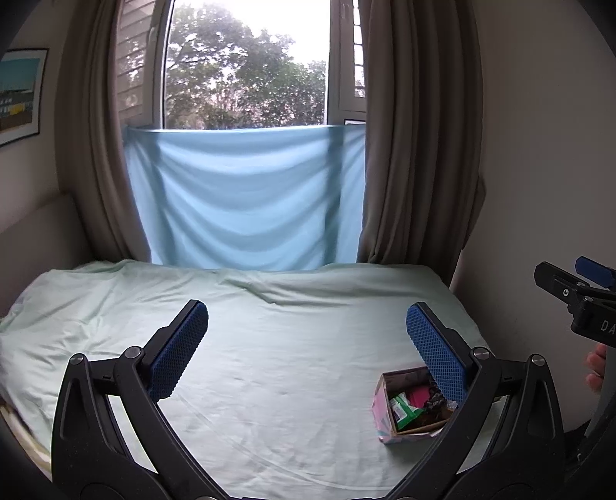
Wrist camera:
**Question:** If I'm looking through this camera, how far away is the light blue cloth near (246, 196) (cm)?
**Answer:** approx. 105.2 centimeters

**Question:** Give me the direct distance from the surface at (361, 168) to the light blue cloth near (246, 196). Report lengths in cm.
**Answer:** approx. 53.6 centimeters

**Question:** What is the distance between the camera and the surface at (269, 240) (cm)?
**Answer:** approx. 113.5 centimeters

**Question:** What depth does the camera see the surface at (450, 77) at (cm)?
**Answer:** approx. 70.4 centimeters

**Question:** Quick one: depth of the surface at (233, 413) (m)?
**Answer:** approx. 0.455 meters

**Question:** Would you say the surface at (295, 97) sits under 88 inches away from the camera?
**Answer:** yes

